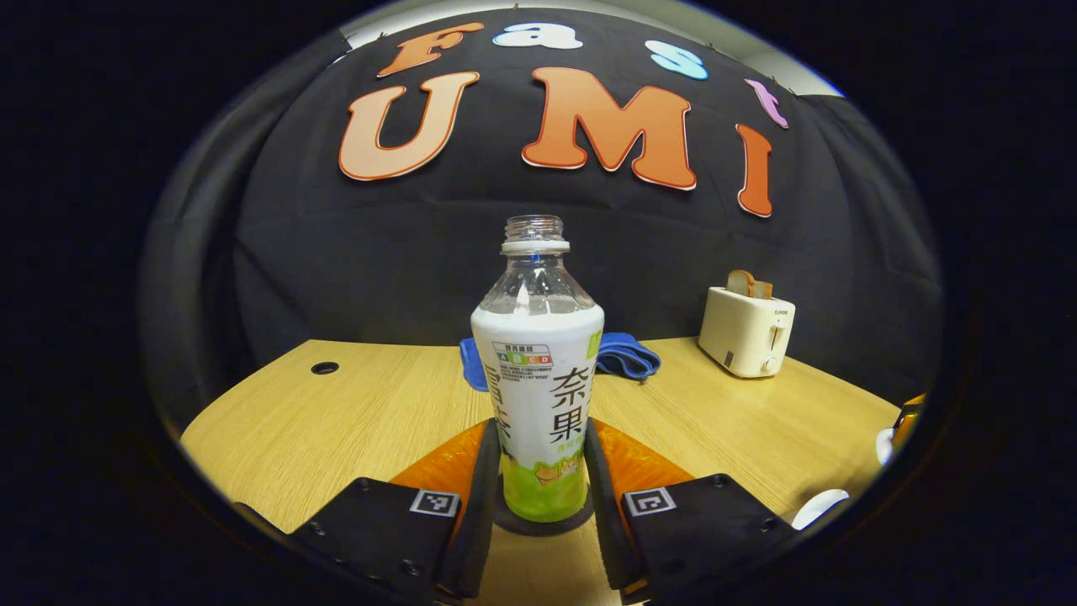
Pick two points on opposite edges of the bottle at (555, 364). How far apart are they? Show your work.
Physical span ≈ 4.3 cm
Endpoints: (487, 378), (596, 357)
Apparent span = √((596 - 487)² + (378 - 357)²) = 111 px
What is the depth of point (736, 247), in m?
0.506
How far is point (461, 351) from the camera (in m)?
0.447
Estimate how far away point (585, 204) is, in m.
0.430
